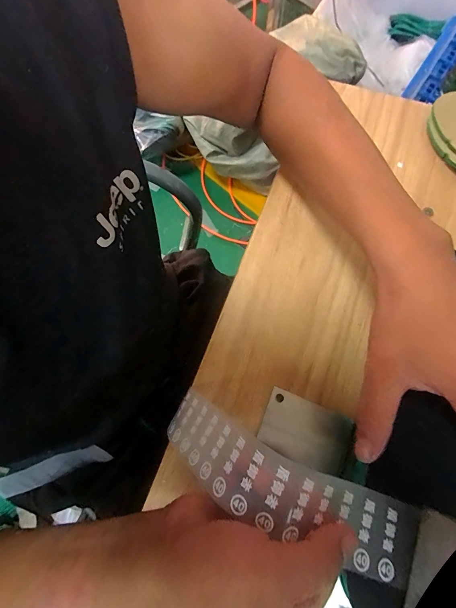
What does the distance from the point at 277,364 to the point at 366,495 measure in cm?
11.4

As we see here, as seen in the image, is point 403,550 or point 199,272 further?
point 199,272

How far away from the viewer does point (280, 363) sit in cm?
26.6

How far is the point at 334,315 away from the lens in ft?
0.898

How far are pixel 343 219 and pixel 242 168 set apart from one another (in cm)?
92.5

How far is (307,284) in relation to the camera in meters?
0.285

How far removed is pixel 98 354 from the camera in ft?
1.160

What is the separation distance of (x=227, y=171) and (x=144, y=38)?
3.042 ft

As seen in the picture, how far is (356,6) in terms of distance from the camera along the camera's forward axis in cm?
114.2

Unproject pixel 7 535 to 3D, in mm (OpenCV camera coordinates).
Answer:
(-163, 171, 216)

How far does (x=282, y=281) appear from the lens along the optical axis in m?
0.287

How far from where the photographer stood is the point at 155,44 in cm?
19.8

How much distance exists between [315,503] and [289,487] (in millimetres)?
20

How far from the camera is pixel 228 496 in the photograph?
17.4 cm

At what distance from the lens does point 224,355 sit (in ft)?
0.886

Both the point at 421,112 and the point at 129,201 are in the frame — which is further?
the point at 421,112

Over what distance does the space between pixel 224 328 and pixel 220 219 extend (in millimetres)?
908

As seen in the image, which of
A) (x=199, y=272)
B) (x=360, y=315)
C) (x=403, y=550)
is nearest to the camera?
(x=403, y=550)

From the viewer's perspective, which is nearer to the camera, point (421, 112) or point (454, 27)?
point (421, 112)

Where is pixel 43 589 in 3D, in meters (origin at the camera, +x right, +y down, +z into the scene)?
(-0.100, 0.155, 0.159)

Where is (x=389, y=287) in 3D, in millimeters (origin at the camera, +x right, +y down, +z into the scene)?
(102, -10, 184)

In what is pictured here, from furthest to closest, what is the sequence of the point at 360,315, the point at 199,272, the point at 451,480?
the point at 199,272, the point at 360,315, the point at 451,480
